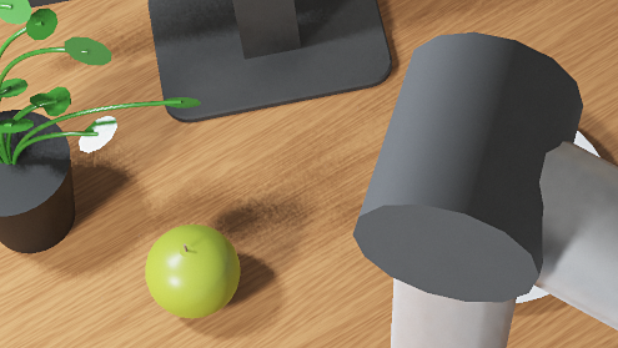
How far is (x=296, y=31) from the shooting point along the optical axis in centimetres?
148.0

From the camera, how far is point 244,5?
143.2cm

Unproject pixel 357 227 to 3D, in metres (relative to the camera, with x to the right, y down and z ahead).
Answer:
(0.021, 0.023, 0.673)

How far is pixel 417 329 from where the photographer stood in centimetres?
78.3

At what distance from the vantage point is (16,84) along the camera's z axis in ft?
4.193

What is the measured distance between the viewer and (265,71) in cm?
149.4

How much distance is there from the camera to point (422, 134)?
0.661m

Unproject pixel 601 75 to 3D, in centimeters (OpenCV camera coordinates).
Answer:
(27.6, -9.3, 147.2)

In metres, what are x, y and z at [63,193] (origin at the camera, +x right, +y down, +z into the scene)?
(-0.212, 0.017, 1.363)

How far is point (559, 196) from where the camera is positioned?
0.658m

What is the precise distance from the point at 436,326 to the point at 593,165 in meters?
0.139

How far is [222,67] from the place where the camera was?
1.500 metres

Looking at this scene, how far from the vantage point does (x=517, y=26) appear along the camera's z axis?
4.950 feet
